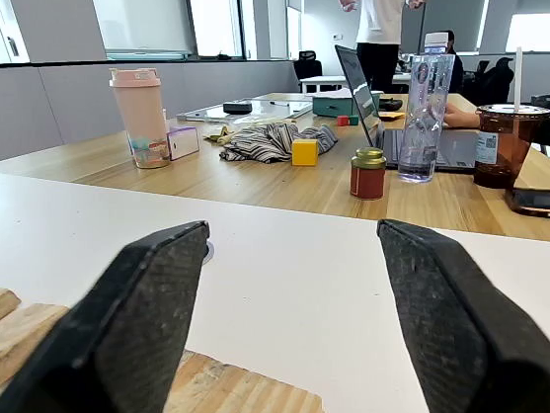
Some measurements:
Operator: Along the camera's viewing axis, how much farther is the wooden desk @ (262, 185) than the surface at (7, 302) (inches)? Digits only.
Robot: 11.6
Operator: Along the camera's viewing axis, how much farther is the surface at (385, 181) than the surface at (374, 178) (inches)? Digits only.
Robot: 2.9
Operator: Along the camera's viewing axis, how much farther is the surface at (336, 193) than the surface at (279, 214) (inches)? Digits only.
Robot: 3.6
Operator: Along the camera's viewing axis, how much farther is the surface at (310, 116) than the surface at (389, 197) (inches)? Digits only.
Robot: 27.4
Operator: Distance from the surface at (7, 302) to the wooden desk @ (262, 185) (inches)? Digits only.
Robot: 14.3
